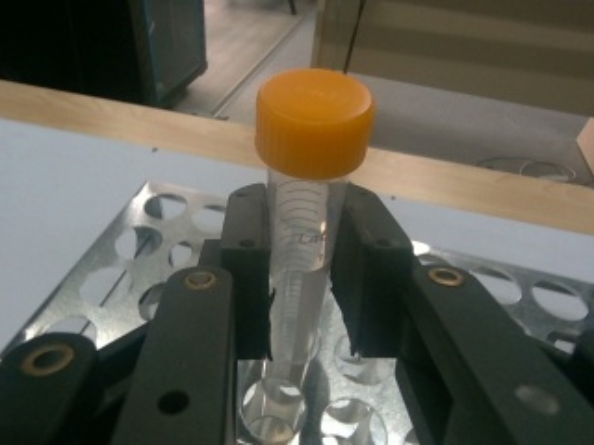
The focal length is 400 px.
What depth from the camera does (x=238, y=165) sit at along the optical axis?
330 mm

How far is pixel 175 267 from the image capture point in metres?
0.150

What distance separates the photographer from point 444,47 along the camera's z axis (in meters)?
1.281

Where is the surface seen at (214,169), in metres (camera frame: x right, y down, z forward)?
(-0.067, -0.043, 0.324)

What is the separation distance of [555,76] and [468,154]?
51.6 centimetres

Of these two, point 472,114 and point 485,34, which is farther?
point 472,114

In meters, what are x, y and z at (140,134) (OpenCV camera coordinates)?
(-0.156, -0.087, 0.391)

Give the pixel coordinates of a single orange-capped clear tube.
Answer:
[305,199]

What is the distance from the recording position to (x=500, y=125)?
1.967m

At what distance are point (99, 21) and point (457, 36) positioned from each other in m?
1.099

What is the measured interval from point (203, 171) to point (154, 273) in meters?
0.184

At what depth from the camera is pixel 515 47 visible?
1.228 metres

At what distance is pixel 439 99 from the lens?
2.122 m

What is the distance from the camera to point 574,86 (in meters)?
1.247

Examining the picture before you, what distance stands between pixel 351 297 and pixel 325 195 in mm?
26

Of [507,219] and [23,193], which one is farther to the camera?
[507,219]

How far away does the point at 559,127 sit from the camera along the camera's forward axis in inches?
79.05

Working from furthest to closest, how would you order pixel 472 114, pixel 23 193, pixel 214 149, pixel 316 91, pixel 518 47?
pixel 472 114 → pixel 518 47 → pixel 214 149 → pixel 23 193 → pixel 316 91
